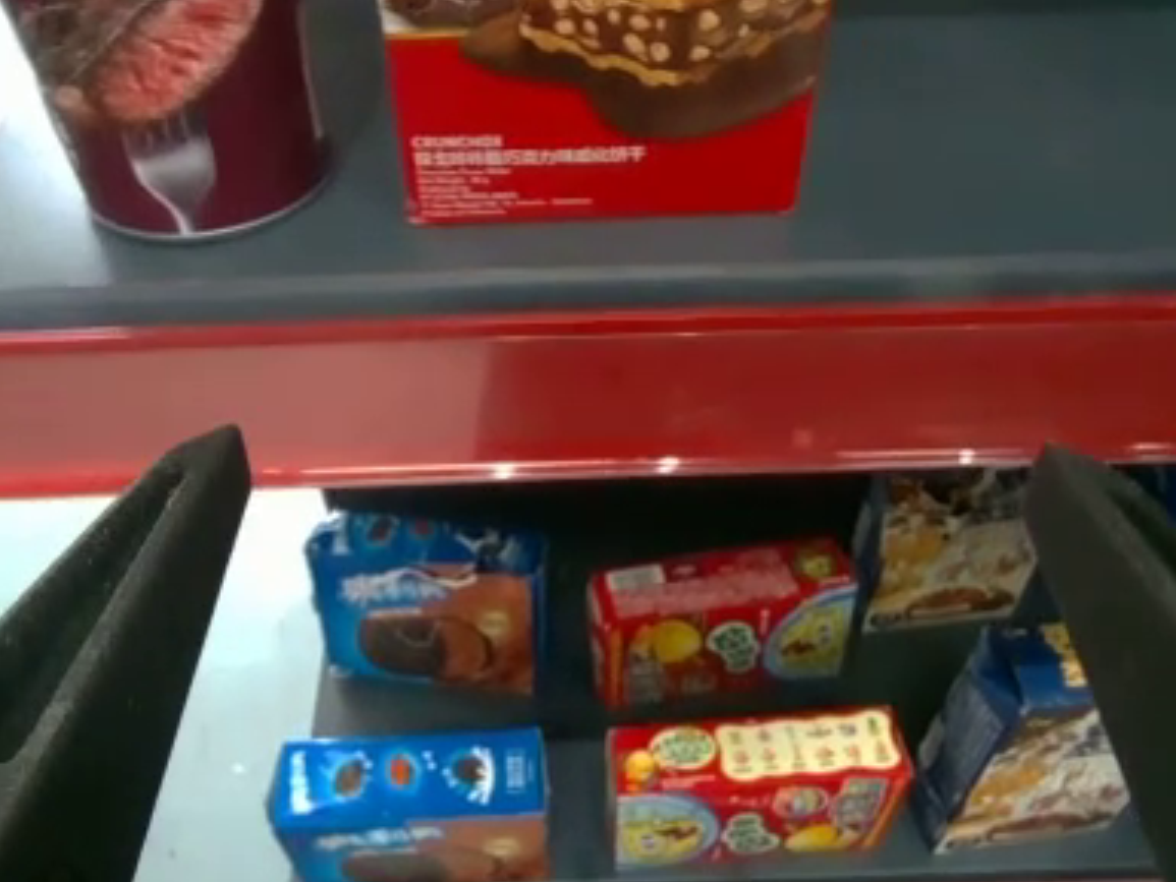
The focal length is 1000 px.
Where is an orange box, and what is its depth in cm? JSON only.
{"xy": [734, 788], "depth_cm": 49.5}
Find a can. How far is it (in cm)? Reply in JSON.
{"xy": [166, 44], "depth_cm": 21.4}
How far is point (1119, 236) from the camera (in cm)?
23.6
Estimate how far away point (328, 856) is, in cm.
50.8
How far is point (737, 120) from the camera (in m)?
0.23
